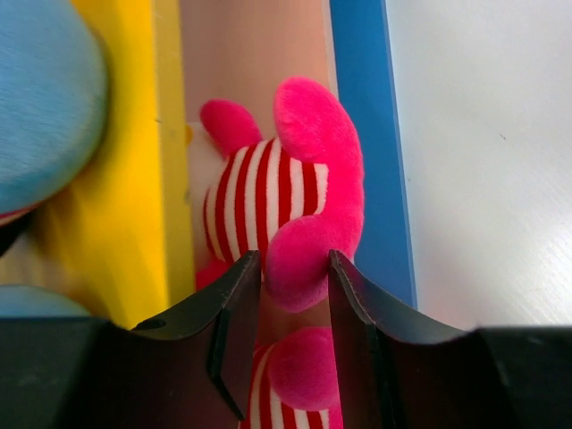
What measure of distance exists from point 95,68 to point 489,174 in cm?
30.1

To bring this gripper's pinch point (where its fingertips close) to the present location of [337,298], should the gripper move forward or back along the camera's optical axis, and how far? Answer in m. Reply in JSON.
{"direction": "back", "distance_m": 0.039}

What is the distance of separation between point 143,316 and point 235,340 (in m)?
0.053

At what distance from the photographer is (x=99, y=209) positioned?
0.142 meters

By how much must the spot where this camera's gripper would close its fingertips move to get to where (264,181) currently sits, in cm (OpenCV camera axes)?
(-1.5, -3.6, 3.4)

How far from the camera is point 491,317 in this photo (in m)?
0.298

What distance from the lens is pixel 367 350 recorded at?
0.064m

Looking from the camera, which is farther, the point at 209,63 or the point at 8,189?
the point at 209,63

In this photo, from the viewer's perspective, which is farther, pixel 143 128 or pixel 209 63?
pixel 209 63

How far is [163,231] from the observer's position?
118mm

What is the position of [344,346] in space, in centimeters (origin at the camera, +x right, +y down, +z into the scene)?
(1.5, 3.6, 9.5)

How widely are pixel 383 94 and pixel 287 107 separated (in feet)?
0.720

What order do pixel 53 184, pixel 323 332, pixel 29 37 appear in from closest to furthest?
pixel 29 37
pixel 53 184
pixel 323 332

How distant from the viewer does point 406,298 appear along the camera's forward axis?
0.330 m

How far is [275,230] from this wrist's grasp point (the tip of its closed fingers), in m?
0.031

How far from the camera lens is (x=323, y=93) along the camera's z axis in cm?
16.9

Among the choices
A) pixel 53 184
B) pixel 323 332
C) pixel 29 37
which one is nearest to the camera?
pixel 29 37

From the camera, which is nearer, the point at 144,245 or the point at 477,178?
the point at 144,245

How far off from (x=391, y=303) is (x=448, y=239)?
0.261 meters

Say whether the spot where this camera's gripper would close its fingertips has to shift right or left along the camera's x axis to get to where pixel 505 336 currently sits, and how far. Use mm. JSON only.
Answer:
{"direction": "right", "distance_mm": 19}

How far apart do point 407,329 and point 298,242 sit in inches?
3.15

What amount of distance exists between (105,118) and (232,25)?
0.190 metres

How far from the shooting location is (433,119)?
12.95 inches

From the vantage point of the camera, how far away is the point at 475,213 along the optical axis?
307mm

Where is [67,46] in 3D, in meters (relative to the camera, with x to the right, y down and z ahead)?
(-0.073, -0.055, 0.113)

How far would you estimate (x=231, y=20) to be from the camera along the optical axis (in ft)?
0.942

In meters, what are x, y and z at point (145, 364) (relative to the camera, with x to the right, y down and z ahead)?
(-0.019, 0.019, 0.045)
